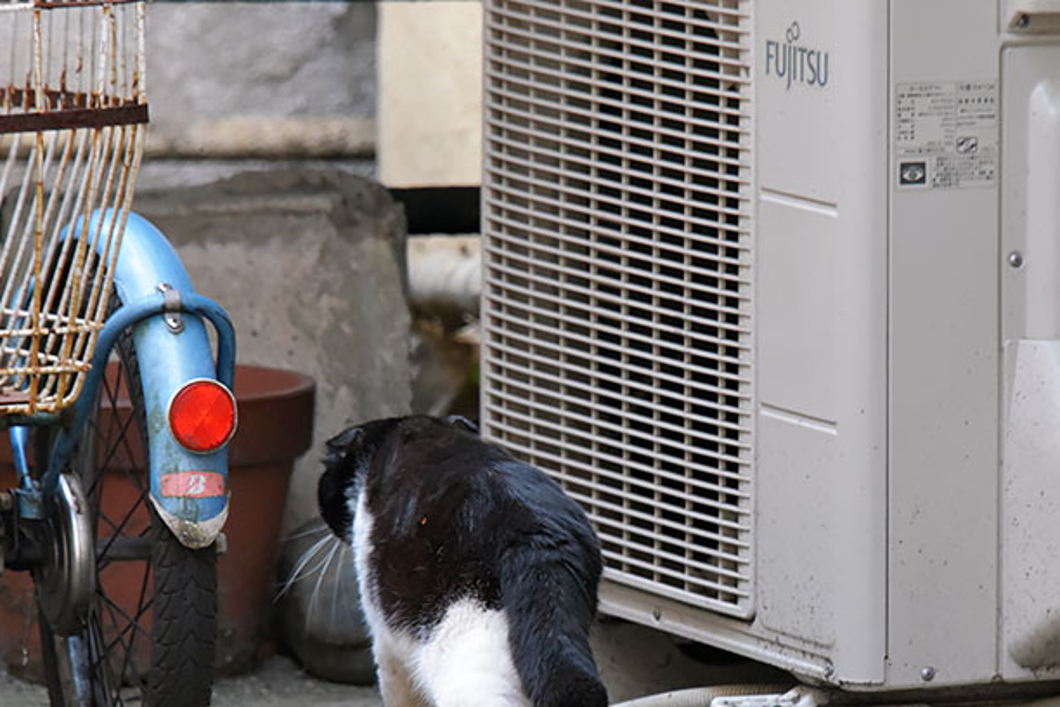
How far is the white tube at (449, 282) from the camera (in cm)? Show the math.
Endpoints: (407, 282), (482, 282)
True size ≈ 24.3 cm
Size in the image = 482 − 407 = 75 px
Focal length ≈ 4300 px
Distance = focal length × true size ÷ size in the image = 4300 × 24.3 ÷ 75 = 1393.2 cm
